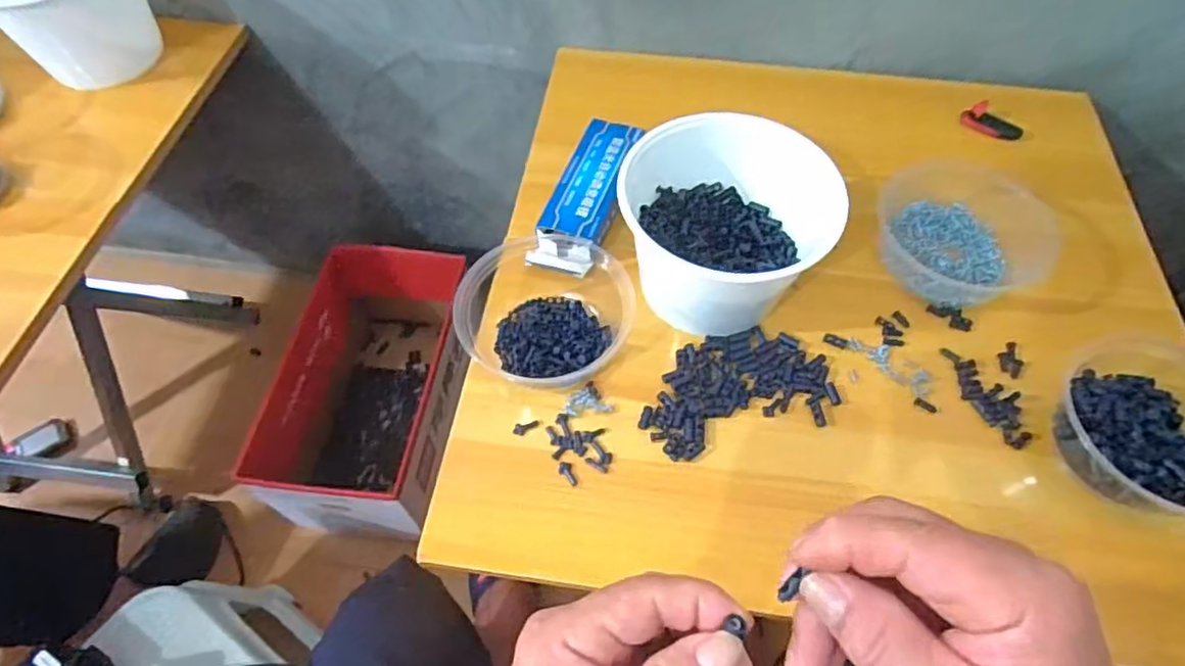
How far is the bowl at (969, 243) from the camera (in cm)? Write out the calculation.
Opposite edges: (879, 236), (1061, 237)
Actual size ≈ 15.9 cm
Apparent size = √((1061 − 879)² + (237 − 236)²) = 182 px
Focal length ≈ 640 px
Distance from the camera = focal length × actual size ÷ apparent size = 640 × 15.9 ÷ 182 = 55.9 cm
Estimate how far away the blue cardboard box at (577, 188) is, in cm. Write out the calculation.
Opposite edges: (617, 122), (554, 270)
Actual size ≈ 15.0 cm
Apparent size = √((617 − 554)² + (270 − 122)²) = 161 px
Distance from the camera = focal length × actual size ÷ apparent size = 640 × 15.0 ÷ 161 = 59.6 cm
